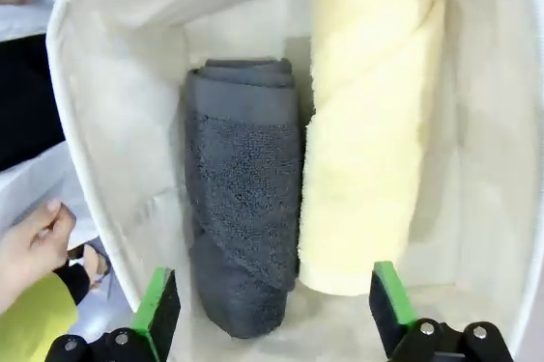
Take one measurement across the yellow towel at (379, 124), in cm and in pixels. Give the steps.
Actual size: about 6.8 cm
Edges: (310, 121), (428, 127)
Size in pixels = sqrt((428 - 310)^2 + (127 - 121)^2) = 118 px
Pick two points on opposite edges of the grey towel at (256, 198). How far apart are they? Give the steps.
Actual size: about 7.4 cm
Edges: (189, 200), (299, 197)
Size in pixels = sqrt((299 - 189)^2 + (200 - 197)^2) = 110 px
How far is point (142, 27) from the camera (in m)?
0.203
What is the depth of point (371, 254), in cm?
20.5
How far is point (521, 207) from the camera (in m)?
0.139
